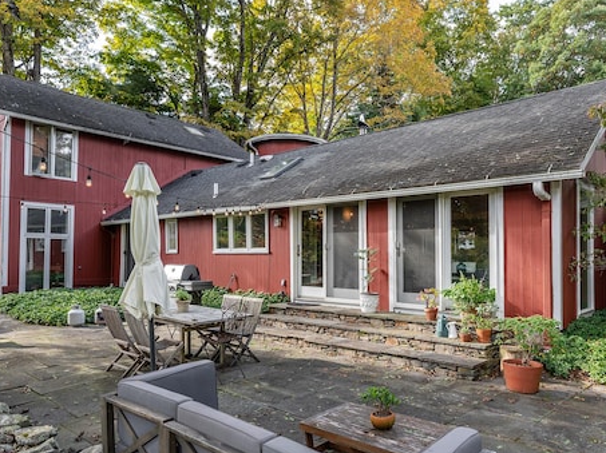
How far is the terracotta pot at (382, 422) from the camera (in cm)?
305.9
